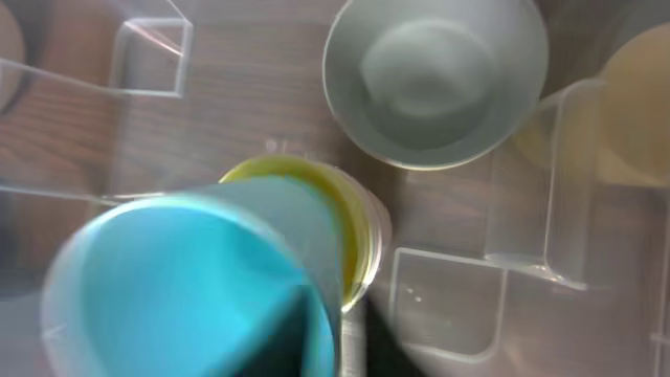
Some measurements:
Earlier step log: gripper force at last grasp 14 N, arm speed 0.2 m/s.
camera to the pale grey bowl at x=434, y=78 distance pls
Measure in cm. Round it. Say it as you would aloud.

twenty-three centimetres

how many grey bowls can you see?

Just one.

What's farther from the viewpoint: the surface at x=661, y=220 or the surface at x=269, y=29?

the surface at x=269, y=29

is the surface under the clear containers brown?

Yes, the surface underneath is brown.

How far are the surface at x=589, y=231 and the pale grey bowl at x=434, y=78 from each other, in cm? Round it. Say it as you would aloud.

fifteen centimetres

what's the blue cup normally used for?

It's normally used for holding drinks.

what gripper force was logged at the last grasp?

The logged gripper force was 14 N.

